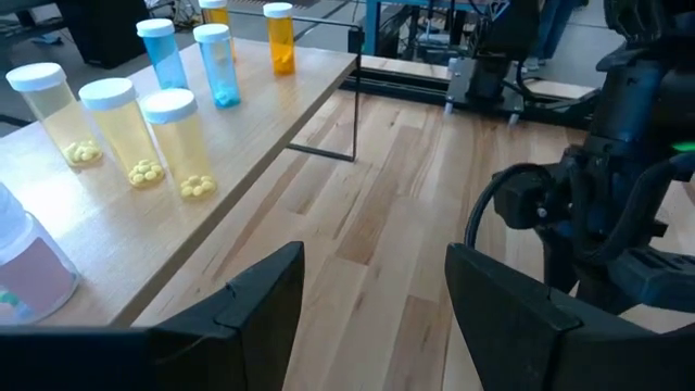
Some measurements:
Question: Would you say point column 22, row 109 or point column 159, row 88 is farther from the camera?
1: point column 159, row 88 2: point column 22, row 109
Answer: 2: point column 22, row 109

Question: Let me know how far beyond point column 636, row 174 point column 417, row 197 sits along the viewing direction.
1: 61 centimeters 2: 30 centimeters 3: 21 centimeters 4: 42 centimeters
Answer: 3: 21 centimeters

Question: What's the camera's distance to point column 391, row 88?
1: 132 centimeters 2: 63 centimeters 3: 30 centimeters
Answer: 2: 63 centimeters

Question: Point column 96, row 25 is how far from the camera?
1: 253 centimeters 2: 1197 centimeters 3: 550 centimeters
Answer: 1: 253 centimeters

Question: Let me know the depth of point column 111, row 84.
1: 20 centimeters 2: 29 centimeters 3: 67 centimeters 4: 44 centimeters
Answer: 1: 20 centimeters

